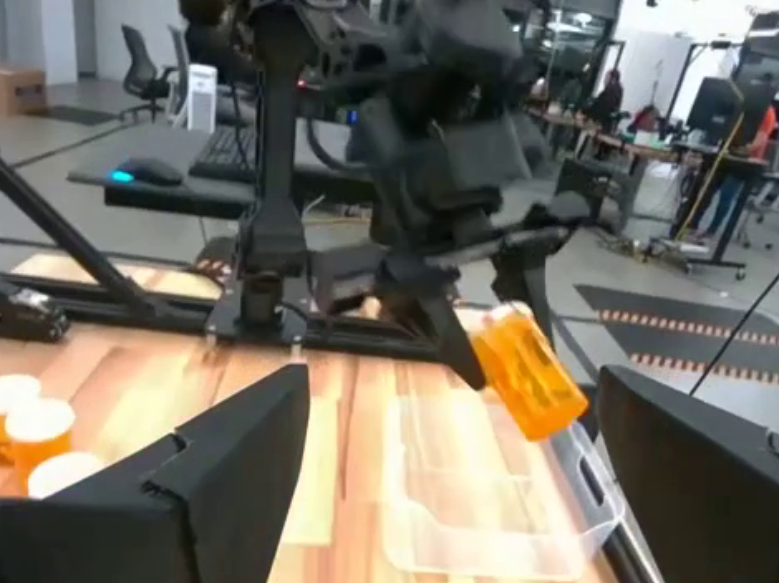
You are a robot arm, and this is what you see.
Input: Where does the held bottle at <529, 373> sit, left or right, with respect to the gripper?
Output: The held bottle at <529, 373>? right.
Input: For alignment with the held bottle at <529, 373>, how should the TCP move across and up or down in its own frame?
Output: You'd move 54 mm right and 86 mm down.
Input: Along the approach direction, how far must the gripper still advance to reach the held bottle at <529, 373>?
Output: Around 159 mm forward.
